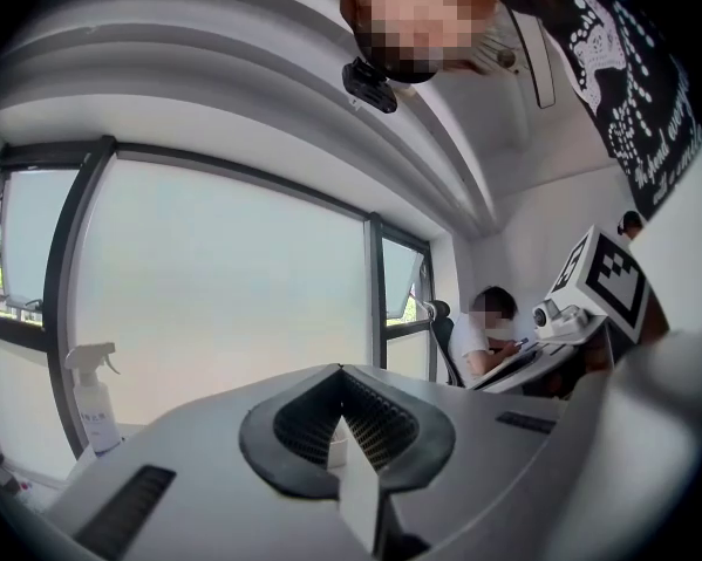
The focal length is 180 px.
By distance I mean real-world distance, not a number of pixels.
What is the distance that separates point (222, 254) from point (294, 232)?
1.233ft

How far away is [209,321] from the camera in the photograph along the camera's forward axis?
0.58 metres

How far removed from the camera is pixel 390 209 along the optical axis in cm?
124.5

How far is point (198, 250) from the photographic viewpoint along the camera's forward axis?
0.57 m

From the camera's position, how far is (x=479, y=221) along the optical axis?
1637 mm

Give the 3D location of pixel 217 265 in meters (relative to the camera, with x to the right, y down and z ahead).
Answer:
(-0.557, -0.063, 0.625)

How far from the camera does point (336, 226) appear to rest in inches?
42.20

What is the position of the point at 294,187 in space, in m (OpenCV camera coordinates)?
(-0.311, -0.519, 0.889)

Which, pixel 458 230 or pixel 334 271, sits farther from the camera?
pixel 458 230

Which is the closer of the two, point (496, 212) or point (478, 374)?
point (478, 374)

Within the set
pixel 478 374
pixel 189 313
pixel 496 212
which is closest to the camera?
pixel 189 313

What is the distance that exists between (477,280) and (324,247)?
2087 millimetres

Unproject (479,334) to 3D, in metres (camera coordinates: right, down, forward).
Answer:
(0.728, 0.304, 0.856)

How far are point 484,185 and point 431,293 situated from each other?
3.459 feet

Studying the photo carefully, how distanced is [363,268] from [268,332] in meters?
0.72

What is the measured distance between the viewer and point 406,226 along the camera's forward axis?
154.1 centimetres

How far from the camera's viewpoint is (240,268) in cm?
69.0

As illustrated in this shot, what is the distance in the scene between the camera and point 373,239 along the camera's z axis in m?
1.20

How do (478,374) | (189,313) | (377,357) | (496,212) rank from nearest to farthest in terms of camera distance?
(189,313) → (478,374) → (377,357) → (496,212)

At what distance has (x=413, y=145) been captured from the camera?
86.9cm

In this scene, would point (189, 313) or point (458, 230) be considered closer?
point (189, 313)

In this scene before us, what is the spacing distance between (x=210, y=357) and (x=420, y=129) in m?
1.47

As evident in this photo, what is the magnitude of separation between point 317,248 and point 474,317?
1030 mm
